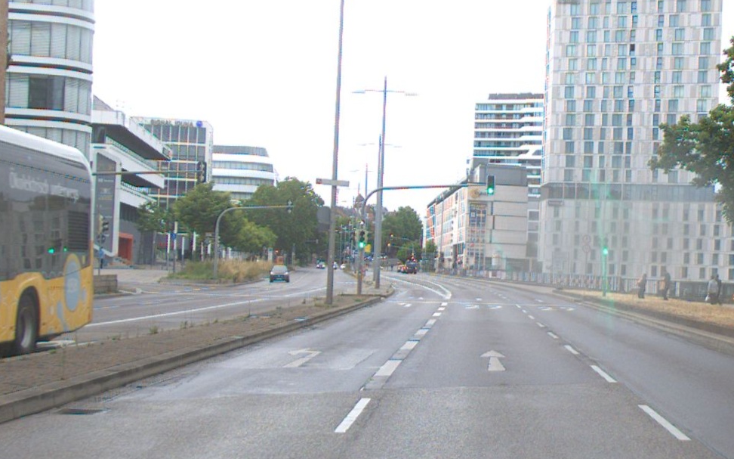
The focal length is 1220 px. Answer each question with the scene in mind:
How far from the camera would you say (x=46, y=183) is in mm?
19873

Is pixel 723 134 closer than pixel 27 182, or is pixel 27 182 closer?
pixel 27 182

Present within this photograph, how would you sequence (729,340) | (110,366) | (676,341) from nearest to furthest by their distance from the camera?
(110,366) < (729,340) < (676,341)

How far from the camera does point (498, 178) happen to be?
6118 centimetres

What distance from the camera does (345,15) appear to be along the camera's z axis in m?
45.3

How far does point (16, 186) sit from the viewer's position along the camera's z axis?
18.7 m

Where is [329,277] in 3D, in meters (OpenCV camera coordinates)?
(-1.34, 1.68, 44.92)

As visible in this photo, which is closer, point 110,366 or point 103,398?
point 103,398

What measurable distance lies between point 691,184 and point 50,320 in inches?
1164

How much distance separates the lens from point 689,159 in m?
42.8

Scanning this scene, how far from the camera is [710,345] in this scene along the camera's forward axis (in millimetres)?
26805

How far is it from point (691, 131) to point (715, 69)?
2.27 m

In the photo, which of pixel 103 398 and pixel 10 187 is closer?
pixel 103 398

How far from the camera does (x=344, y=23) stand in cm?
4531

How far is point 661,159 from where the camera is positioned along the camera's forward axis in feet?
141

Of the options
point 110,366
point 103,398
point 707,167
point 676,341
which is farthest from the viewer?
point 707,167

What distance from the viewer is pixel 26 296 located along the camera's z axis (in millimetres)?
19060

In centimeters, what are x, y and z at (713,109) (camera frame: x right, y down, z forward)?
(1188, -395, 4103)

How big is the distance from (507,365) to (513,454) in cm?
946

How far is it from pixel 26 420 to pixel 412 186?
49.8 meters

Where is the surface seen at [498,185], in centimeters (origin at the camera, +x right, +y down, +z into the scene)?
(659, -211, 6119)

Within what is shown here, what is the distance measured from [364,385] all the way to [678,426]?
5168 mm

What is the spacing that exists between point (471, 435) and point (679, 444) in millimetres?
1952
